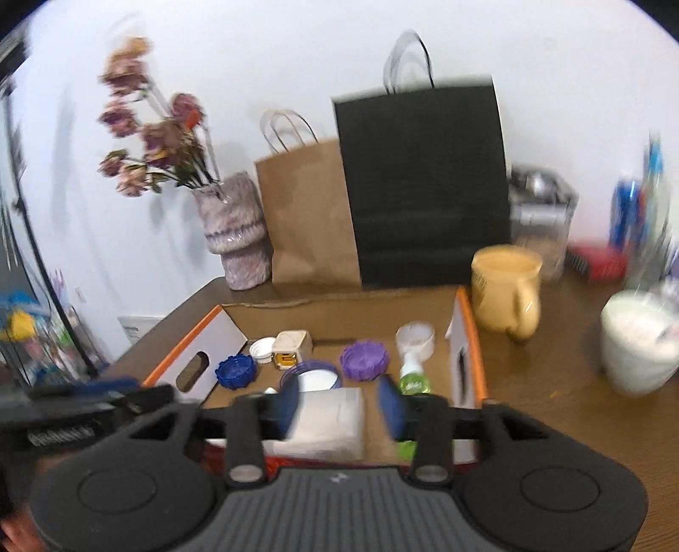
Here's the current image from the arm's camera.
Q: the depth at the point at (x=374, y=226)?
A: Roughly 19.8 in
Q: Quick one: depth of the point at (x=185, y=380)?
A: Roughly 13.8 in
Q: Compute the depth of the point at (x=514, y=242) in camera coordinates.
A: Roughly 17.2 in
